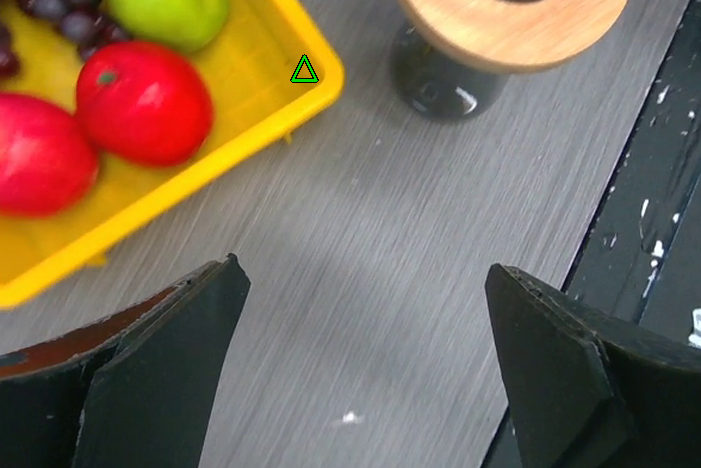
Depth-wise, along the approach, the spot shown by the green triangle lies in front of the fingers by 0.20 meters.
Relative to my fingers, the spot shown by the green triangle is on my left.
